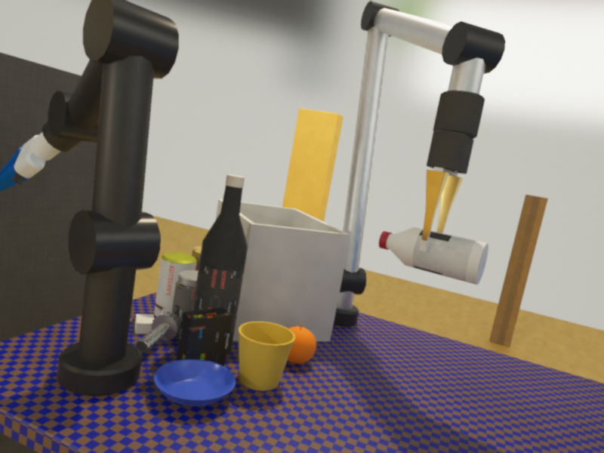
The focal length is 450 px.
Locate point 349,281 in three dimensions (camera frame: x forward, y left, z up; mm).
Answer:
(990, -105, -122)

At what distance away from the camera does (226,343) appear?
2.355 ft

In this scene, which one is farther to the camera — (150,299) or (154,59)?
(150,299)

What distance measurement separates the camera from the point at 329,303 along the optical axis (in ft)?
2.906

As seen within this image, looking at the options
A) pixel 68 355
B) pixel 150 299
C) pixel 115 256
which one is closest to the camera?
pixel 115 256

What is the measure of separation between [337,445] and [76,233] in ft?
1.411

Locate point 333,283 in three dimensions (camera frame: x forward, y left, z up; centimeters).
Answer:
(88.0, -6.1, -11.1)

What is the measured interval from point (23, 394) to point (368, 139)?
775 millimetres

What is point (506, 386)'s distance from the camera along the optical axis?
0.840m

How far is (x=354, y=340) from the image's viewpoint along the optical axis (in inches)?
36.72

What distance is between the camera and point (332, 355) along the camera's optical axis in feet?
2.756

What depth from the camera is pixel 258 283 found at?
2.697ft

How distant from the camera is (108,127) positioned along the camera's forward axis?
55.8 cm

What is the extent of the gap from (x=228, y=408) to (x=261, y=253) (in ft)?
0.934

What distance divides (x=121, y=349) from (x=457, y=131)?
57.0cm

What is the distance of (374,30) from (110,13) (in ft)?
2.125

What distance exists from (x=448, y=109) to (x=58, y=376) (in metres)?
0.661

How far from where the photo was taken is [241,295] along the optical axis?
32.09 inches

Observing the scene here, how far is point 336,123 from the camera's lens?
7.747ft

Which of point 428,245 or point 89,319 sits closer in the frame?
point 89,319

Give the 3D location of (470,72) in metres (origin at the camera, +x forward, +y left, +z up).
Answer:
(0.665, -0.249, 0.228)

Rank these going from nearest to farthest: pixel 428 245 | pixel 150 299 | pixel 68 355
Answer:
pixel 68 355
pixel 428 245
pixel 150 299

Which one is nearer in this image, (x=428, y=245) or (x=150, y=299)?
(x=428, y=245)
